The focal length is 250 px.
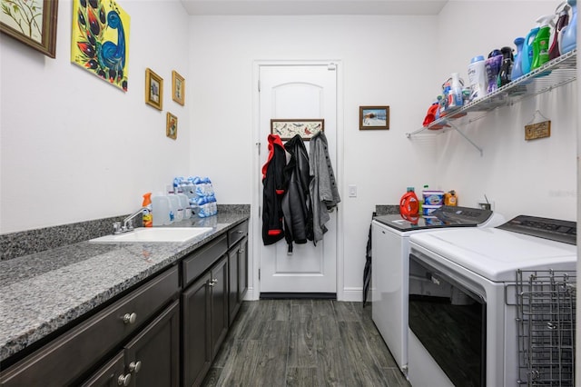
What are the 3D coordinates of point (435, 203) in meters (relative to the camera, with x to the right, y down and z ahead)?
(1.26, 0.08, 2.15)

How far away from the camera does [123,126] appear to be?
1535 millimetres

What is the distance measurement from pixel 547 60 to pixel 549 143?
46 centimetres

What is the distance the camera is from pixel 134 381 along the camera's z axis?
0.76 m

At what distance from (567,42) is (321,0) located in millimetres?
1917

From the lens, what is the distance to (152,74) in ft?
6.00

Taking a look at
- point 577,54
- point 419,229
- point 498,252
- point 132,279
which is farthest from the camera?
point 419,229

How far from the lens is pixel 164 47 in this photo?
6.61 ft

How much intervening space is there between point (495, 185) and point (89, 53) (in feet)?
8.34

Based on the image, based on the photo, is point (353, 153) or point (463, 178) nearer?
point (463, 178)

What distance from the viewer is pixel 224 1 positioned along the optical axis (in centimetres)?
226

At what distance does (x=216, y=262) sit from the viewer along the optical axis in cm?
151

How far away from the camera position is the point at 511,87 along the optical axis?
4.03 feet

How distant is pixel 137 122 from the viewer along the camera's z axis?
5.49ft

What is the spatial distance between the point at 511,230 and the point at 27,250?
86.6 inches

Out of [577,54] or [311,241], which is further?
[311,241]

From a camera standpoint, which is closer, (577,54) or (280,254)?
(577,54)

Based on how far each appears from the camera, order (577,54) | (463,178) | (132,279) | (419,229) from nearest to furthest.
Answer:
(577,54)
(132,279)
(419,229)
(463,178)

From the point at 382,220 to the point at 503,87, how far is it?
1.01m

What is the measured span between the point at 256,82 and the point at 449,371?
2.53 meters

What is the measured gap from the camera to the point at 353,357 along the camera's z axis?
1.62m

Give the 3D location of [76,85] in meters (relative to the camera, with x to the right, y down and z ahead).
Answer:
(-1.03, -0.52, 1.20)

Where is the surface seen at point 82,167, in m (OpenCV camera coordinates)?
(-1.03, -0.13, 1.22)
